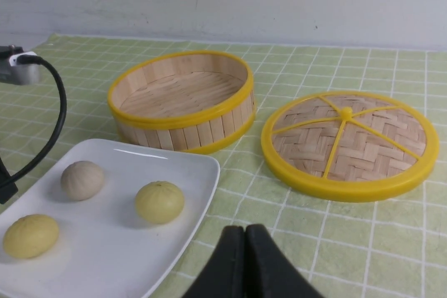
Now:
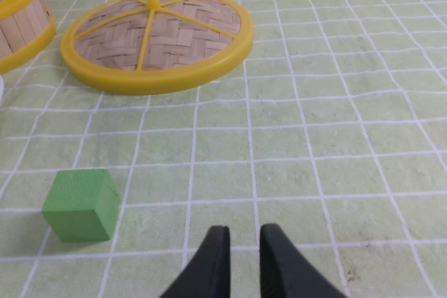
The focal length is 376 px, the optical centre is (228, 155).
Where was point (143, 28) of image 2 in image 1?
[333, 137]
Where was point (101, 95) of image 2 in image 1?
[288, 191]
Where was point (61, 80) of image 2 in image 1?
[258, 168]
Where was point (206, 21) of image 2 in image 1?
[392, 137]
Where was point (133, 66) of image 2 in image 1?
[320, 173]
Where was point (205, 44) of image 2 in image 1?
[388, 162]
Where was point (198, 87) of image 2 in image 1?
[376, 202]
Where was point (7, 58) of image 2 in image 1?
[220, 141]
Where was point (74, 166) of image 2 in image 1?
hidden
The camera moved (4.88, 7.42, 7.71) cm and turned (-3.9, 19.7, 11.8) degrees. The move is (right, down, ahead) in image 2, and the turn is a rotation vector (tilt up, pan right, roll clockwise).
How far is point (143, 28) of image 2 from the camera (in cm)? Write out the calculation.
In image 1: (333, 137)
Lens distortion: small
With the camera's turn undone = (333, 137) rotated by (3.9, -19.7, -11.8) degrees = (194, 105)
Parallax in y = 105 - 28 = 77 px
Pixels from centre = 105 - 155 = -50 px
Depth = (focal length × move down - pixels from centre × move ahead) / parallax = (376 × 7.42 - (-50) × 7.71) / 77 = (2789.92 - (-385.5)) / 77 = 3175.42 / 77 = 41.2 cm
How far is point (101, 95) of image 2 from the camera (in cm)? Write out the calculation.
In image 1: (288, 191)
Lens distortion: small
With the camera's turn undone = (288, 191) rotated by (3.9, -19.7, -11.8) degrees = (162, 166)
Parallax in y = 166 - 95 = 71 px
Pixels from centre = 166 - 155 = 11 px
Depth = (focal length × move down - pixels from centre × move ahead) / parallax = (376 × 7.42 - 11 × 7.71) / 71 = (2789.92 - 84.81) / 71 = 2705.11 / 71 = 38.1 cm
